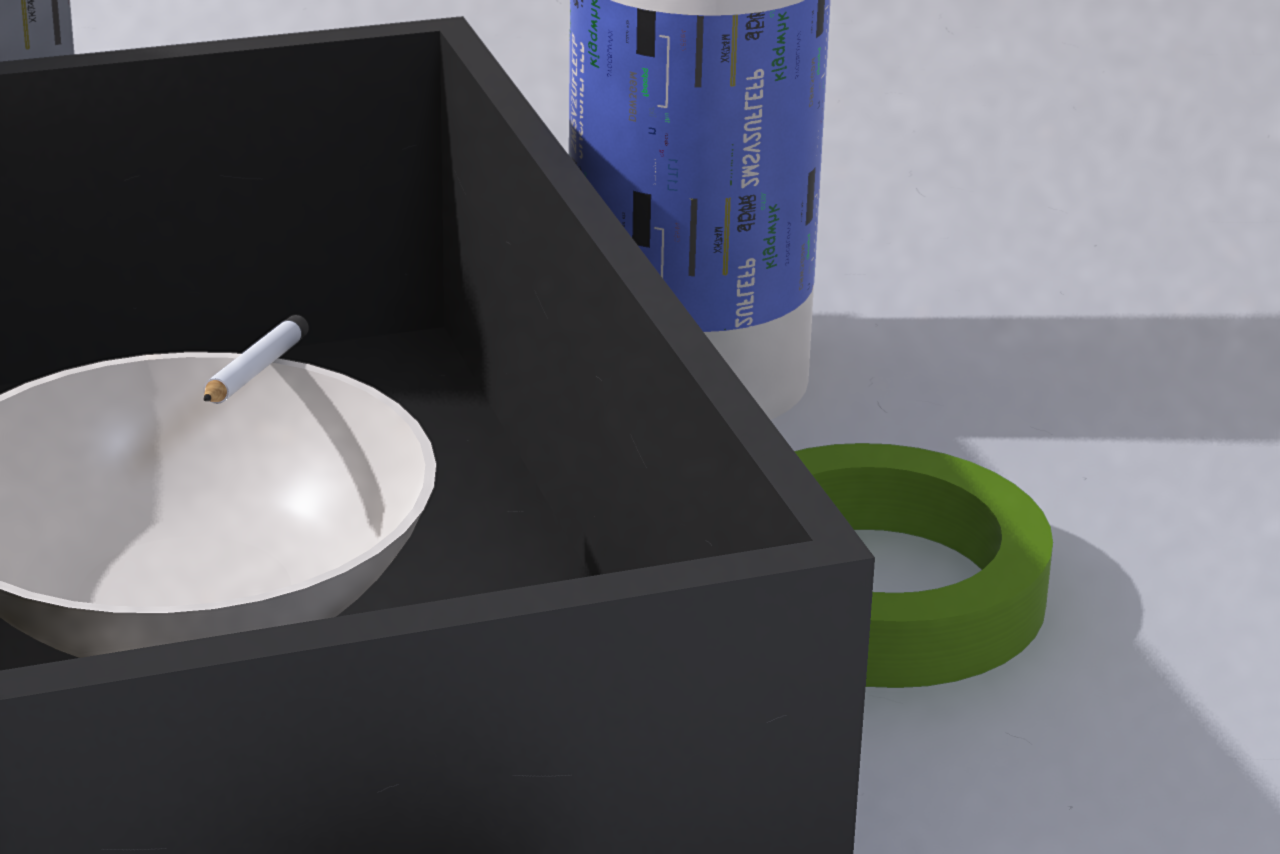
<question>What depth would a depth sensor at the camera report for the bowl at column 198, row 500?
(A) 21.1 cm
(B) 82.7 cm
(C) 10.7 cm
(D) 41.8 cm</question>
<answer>(B)</answer>
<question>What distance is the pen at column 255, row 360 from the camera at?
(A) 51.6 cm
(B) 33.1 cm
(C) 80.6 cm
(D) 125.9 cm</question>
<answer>(C)</answer>
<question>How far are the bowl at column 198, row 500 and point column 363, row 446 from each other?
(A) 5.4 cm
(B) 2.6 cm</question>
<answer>(A)</answer>
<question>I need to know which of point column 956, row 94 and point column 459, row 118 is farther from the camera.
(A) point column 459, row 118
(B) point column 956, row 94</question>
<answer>(B)</answer>
